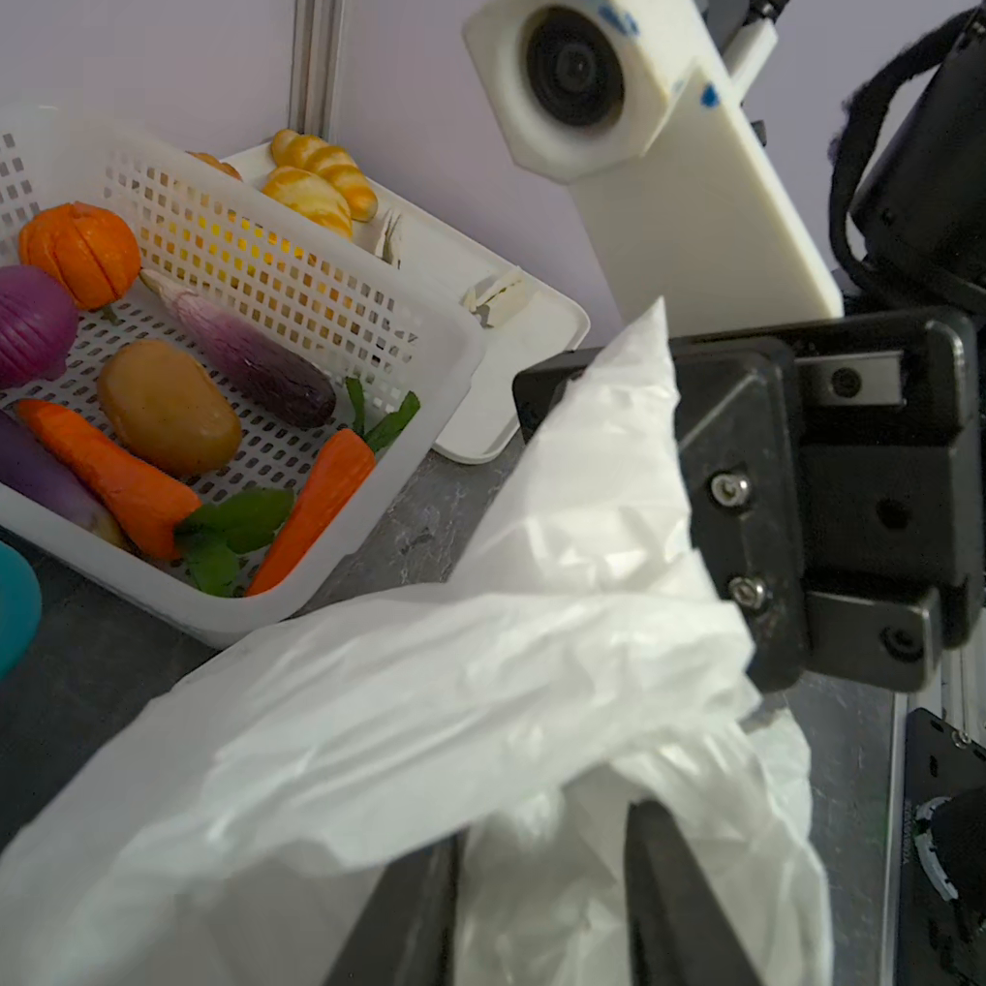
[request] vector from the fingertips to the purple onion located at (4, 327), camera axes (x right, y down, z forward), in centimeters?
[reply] (-29.3, -12.7, 27.1)
